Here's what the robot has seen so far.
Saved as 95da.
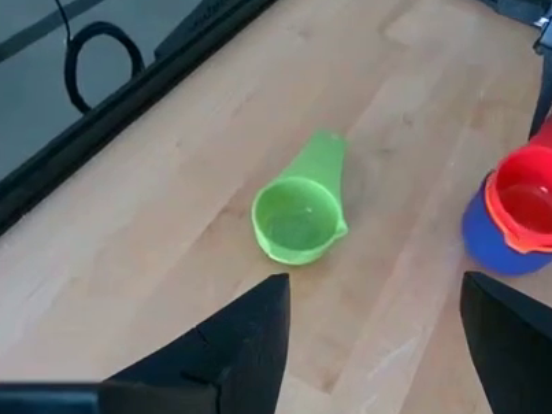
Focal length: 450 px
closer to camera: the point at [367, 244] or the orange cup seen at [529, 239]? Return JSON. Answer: {"result": "orange cup seen at [529, 239]"}
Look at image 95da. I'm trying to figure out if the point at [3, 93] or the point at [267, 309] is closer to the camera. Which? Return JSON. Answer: {"result": "point at [267, 309]"}
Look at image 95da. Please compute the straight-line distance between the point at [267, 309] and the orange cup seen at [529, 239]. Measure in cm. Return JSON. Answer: {"result_cm": 26.6}
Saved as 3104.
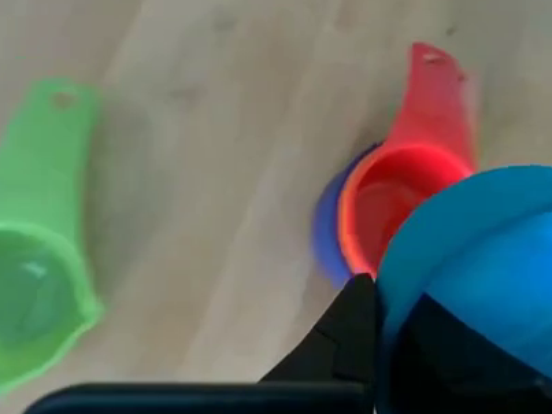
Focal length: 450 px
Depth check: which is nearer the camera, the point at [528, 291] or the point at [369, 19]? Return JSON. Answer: {"result": "point at [528, 291]"}
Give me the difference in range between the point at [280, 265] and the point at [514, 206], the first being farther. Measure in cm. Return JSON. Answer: {"result_cm": 16.6}
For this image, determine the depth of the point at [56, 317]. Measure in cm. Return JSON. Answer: {"result_cm": 21.4}
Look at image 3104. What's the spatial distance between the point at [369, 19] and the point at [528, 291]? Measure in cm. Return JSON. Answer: {"result_cm": 23.0}
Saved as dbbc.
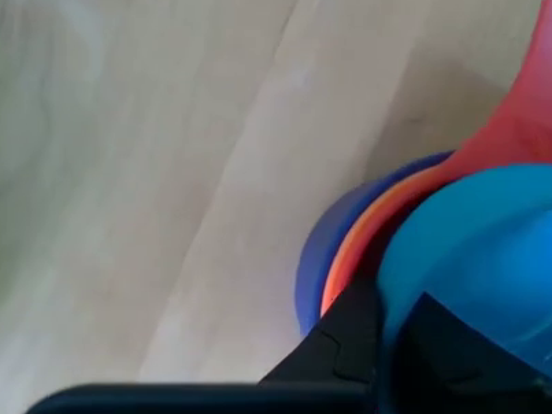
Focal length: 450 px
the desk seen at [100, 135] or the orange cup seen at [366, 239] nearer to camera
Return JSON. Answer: {"result": "orange cup"}
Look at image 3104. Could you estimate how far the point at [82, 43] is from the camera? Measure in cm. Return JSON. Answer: {"result_cm": 24.6}
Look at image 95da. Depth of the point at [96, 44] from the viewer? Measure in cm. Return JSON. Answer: {"result_cm": 151.5}
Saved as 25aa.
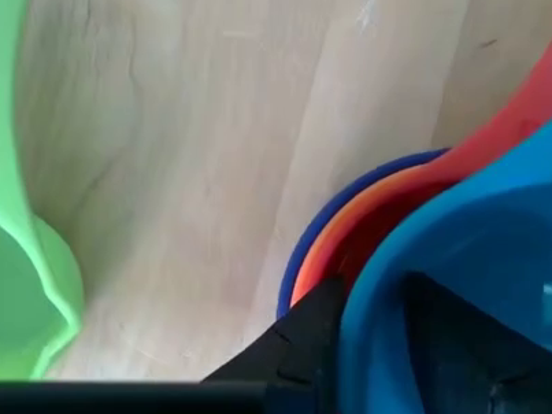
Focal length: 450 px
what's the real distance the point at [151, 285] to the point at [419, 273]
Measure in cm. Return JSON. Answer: {"result_cm": 9.9}
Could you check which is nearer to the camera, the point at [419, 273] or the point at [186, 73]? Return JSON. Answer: {"result": "point at [419, 273]"}
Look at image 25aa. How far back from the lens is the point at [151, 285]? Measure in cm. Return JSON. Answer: {"result_cm": 16.2}
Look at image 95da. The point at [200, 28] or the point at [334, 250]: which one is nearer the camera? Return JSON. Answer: {"result": "point at [334, 250]"}
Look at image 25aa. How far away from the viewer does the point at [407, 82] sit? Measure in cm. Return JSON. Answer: {"result_cm": 15.8}
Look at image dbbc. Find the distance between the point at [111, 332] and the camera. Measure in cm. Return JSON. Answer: {"result_cm": 15.0}
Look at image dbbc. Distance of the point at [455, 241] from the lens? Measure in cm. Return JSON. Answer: {"result_cm": 8.4}
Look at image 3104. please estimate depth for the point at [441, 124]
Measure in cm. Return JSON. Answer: {"result_cm": 22.2}
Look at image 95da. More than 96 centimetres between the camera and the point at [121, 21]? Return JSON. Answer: {"result": true}
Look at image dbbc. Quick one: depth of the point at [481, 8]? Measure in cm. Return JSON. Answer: {"result_cm": 16.9}
